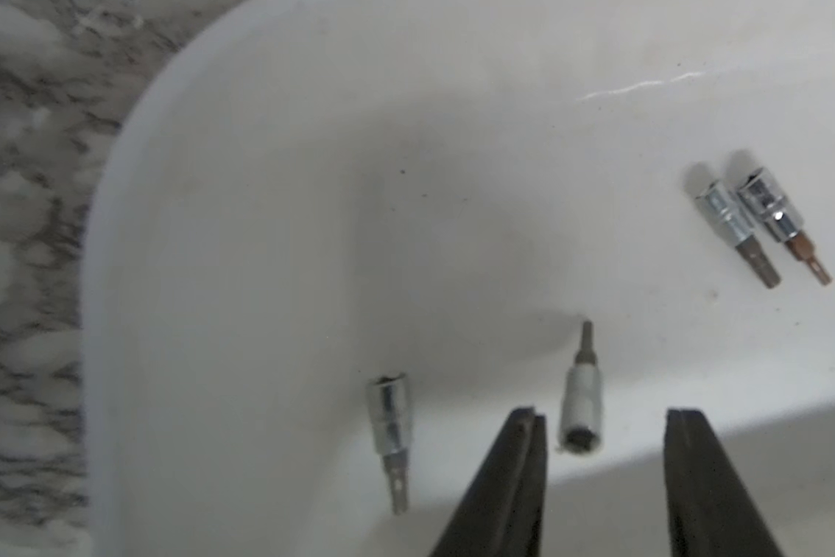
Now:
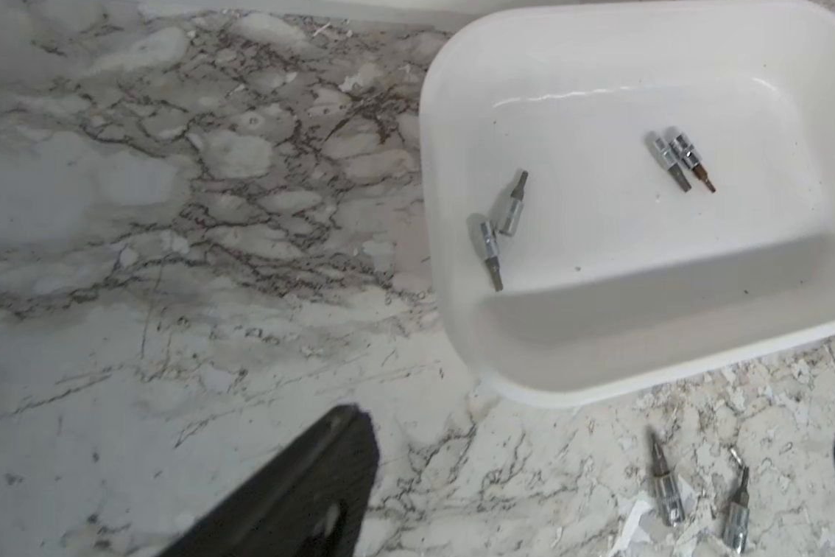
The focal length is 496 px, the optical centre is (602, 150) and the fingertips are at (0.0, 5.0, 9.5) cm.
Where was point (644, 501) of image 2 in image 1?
out of view
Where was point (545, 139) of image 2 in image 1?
[497, 199]
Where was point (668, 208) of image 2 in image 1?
[734, 317]
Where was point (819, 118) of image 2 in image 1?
out of view
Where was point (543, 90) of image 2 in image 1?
[486, 107]
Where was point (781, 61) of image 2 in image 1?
out of view
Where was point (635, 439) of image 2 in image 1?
out of view
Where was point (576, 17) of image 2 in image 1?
out of view
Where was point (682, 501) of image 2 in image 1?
out of view
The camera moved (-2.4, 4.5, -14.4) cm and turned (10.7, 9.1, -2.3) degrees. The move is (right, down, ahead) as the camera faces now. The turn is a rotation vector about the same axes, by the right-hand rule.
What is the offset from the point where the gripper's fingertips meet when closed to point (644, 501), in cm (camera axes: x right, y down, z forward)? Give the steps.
Match in image 1: out of view, so can't triangulate
Depth: about 24.4 cm
Right of the camera: about 2.1 cm
Down from the camera: about 16.1 cm
Offset = (right, down, depth) - fingertips = (2.1, 16.1, 24.4) - (0.0, 5.0, 9.5) = (2.1, 11.1, 14.9) cm
Would closing now pinch that exact spot? no
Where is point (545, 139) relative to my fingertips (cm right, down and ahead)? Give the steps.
Match in image 1: (497, 199)
Lens distortion: small
With the camera's turn undone = (497, 199) rotated by (-10.7, -9.1, 2.3) degrees = (401, 294)
Parallax in y = 294 - 139 = 155 px
Pixels from centre = 294 - 150 = 144 px
Depth = (focal length * move down - pixels from centre * move ahead) / parallax = (496 * 4.5 - 144 * (-14.4)) / 155 = (2232 - (-2073.6)) / 155 = 4305.6 / 155 = 27.8 cm
Right of the camera = (x - centre x) * depth / focal length = (545 - 602) * 27.8 / 496 = -3.2 cm
Down from the camera = (y - centre y) * depth / focal length = (139 - 150) * 27.8 / 496 = -0.6 cm
Offset = (right, down, depth) - fingertips = (-3.2, -0.6, 27.8) - (0.0, 5.0, 9.5) = (-3.2, -5.6, 18.3) cm
Would closing now pinch that exact spot? no
